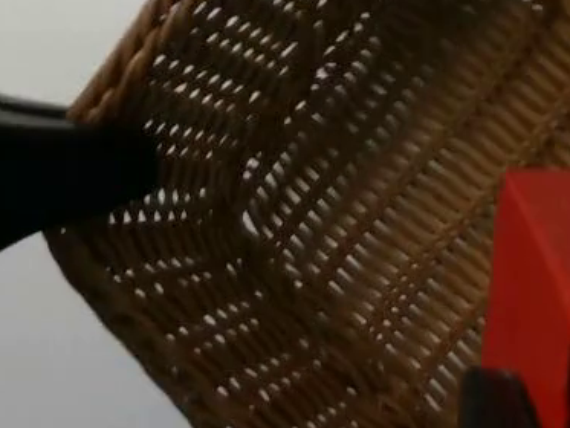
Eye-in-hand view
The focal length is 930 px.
Tell me the distance from the camera to point <428, 389>. (in centimeters) Tell me briefly. 33.9 cm or so.
How far away from the viewer does point <466, 133> sit in centimeters? Tell me briefly. 34.7 cm from the camera.
What is the distance between the camera and point <280, 274> in centimeters? Tell me briefly. 36.4 cm from the camera.
How far is point <332, 320> from where the picture was taken in centimeters? Tell me briefly. It's roughly 35.7 cm from the lens.
Between point <428, 389> and point <332, 320>, what's the distance in centimeters? Tell me briefly. Best guess: 4.5 cm.
At what distance from the camera does point <208, 12> appear in centimeters? Tell me briefly. Roughly 31.7 cm from the viewpoint.
